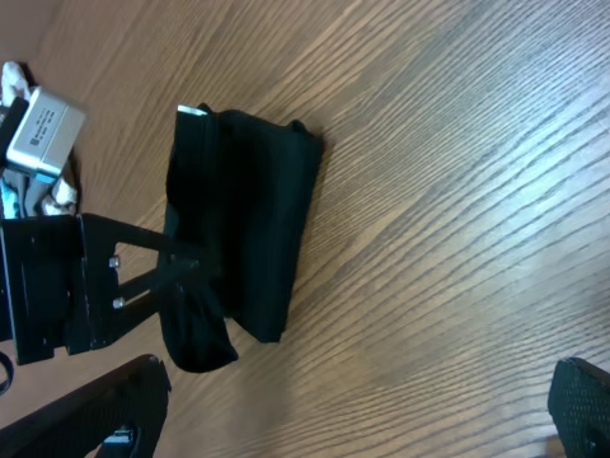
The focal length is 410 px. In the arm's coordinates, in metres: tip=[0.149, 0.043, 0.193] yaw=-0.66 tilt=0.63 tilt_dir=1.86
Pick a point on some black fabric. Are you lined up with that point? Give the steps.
Black fabric: at (244, 160)
Spot straight below the gripper: (521, 260)
Error right in the picture ~ -0.242 m
Error up in the picture ~ 0.073 m
Picture right, in the arm's axes = (cos(yaw), sin(yaw)) = (cos(-0.66), sin(-0.66)) = (0.790, -0.613)
Picture up, in the arm's axes = (-sin(yaw), cos(yaw)) = (0.613, 0.790)
Move = error right * picture right + error up * picture up = -0.242 * (0.790, -0.613) + 0.073 * (0.613, 0.790) = (-0.146, 0.206) m
Goal = tip + move = (0.149, 0.043) + (-0.146, 0.206) = (0.003, 0.249) m
Length of the move = sqrt((-0.146)**2 + 0.206**2) = 0.252 m
Lined up (within 0.02 m)? 0.252 >= 0.02, so no
